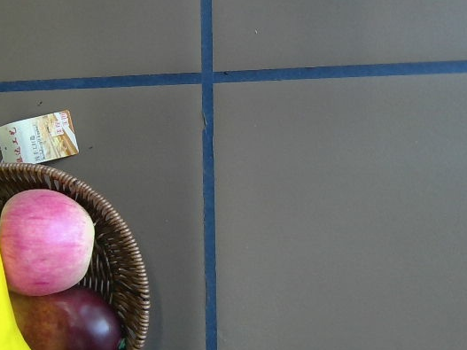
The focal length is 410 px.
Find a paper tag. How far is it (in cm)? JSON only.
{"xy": [37, 135], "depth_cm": 37.7}
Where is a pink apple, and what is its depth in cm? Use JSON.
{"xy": [44, 243], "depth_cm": 29.7}
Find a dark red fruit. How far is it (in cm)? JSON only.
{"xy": [72, 329], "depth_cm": 31.7}
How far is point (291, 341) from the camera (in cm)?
36.2
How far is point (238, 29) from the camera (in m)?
0.358
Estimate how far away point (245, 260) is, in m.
0.365
